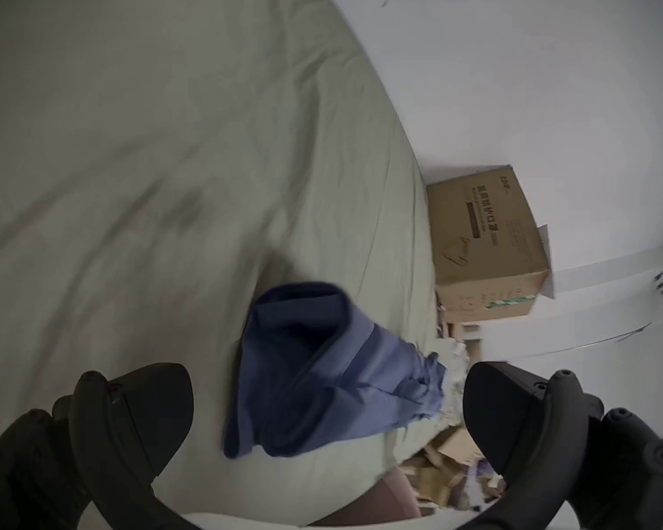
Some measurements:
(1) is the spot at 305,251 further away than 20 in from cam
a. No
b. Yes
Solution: a
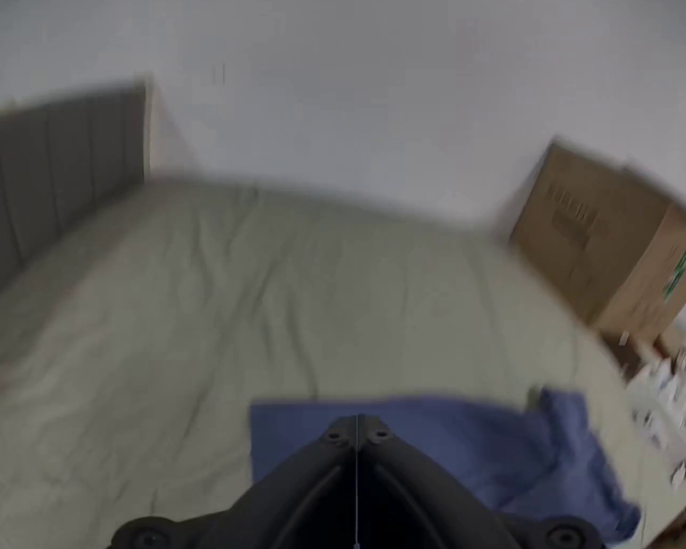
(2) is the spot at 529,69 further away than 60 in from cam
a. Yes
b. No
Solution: b
